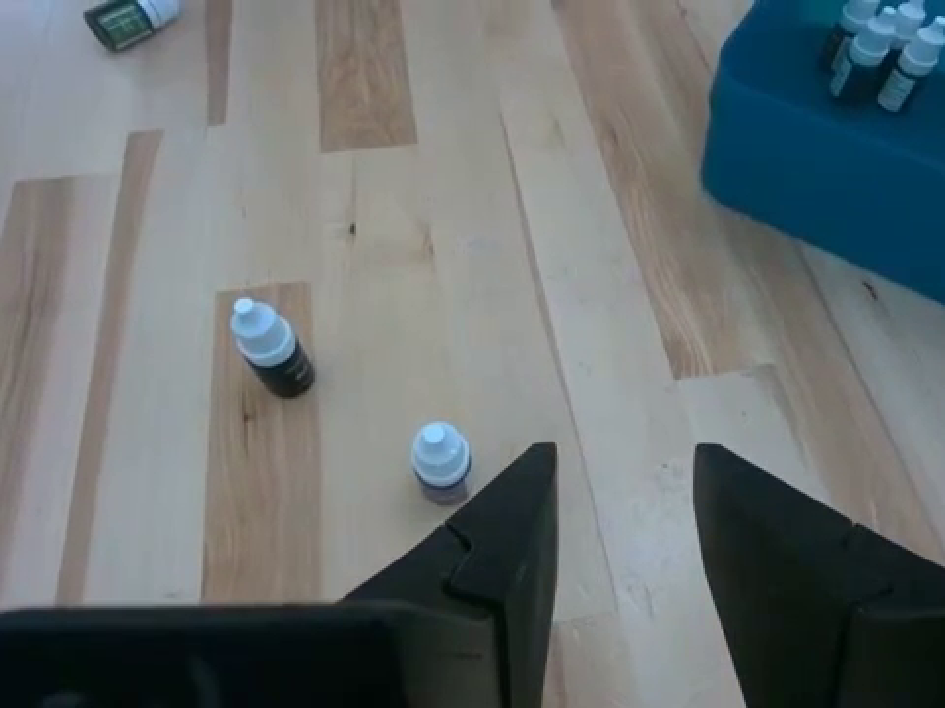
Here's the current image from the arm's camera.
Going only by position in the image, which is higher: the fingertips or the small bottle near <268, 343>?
the small bottle near <268, 343>

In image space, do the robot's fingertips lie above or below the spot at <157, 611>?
above

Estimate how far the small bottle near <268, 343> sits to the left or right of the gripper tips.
left by 11 centimeters

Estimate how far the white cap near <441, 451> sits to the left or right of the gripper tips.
left by 5 centimeters

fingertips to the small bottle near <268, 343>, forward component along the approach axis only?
approximately 11 centimeters

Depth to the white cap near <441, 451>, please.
approximately 19 centimeters

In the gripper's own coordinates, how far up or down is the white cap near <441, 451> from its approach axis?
down by 4 centimeters

